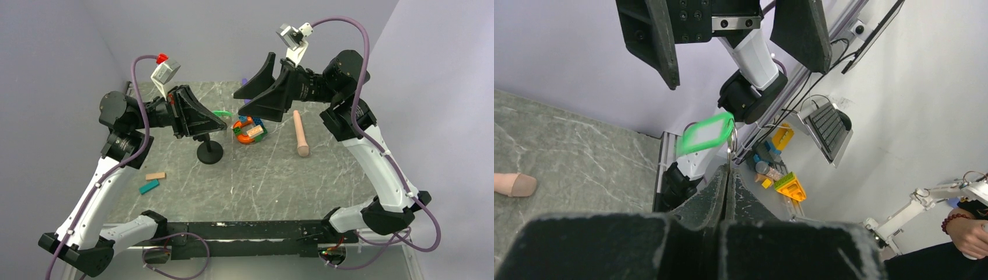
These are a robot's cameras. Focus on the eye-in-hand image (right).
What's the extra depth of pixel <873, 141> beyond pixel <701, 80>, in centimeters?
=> Approximately 57.2 centimetres.
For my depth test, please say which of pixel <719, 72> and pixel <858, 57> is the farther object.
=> Pixel <719, 72>.
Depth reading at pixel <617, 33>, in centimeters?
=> Approximately 67.3 centimetres.
